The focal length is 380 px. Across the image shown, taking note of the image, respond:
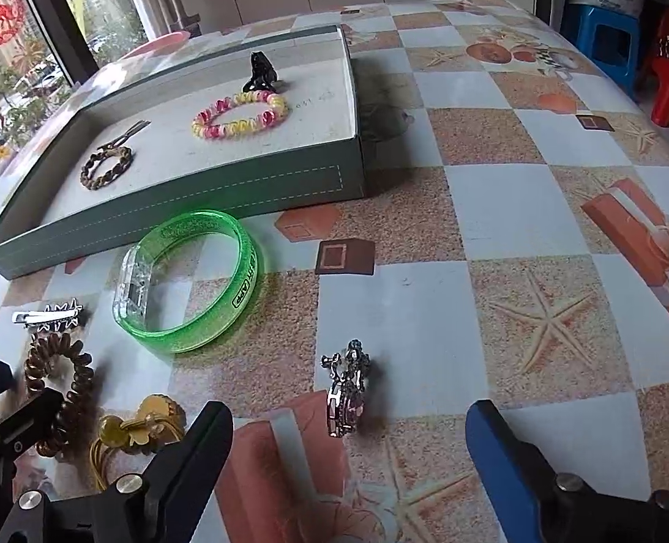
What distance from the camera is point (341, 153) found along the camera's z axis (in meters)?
0.164

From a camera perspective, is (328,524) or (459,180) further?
(459,180)

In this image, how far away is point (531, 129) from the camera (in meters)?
0.206

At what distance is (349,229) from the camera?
0.177 meters

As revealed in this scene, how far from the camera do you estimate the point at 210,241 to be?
18.9 centimetres

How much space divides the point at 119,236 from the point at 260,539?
17.8 cm

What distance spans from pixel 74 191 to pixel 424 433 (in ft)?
1.054

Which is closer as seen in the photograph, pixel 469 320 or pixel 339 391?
pixel 339 391

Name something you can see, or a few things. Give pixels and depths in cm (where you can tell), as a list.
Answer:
- small silver brooch [348,394]: 11.5 cm
- green bangle [191,284]
- brown spiral hair tie [58,375]
- round table [540,235]: 15.6 cm
- green tray [186,197]: 17.9 cm

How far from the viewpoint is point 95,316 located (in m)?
0.175

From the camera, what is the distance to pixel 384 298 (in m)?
0.151

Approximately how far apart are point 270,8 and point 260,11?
0.148 feet

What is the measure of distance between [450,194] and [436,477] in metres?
0.132

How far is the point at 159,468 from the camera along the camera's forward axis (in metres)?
0.073

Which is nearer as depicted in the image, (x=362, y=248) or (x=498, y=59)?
(x=362, y=248)

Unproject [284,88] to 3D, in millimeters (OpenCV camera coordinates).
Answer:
(-41, -150, 280)

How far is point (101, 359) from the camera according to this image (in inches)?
6.20

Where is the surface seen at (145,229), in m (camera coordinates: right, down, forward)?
(-0.107, -0.026, 0.195)
